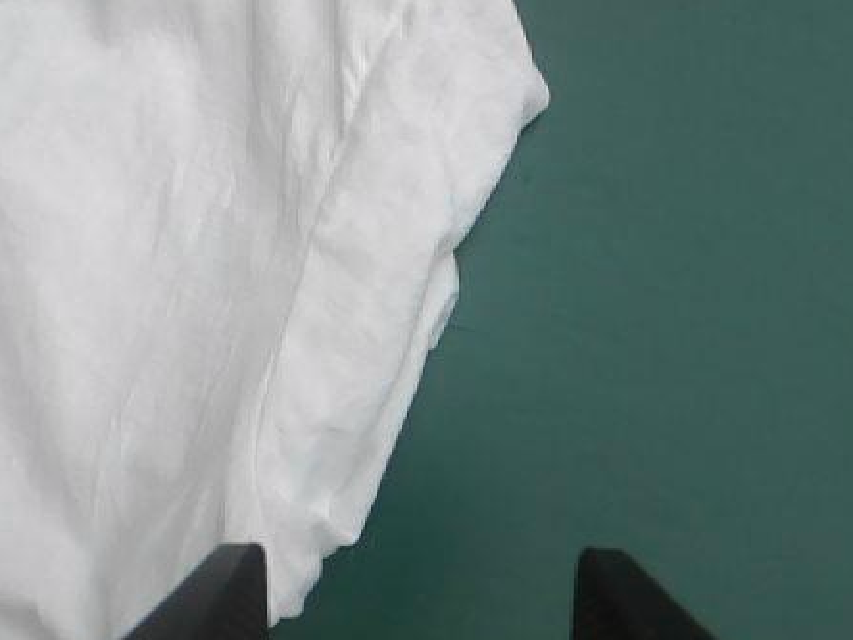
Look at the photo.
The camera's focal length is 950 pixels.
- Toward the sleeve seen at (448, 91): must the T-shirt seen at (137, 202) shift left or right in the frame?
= right
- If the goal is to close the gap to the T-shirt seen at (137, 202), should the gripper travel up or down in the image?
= up
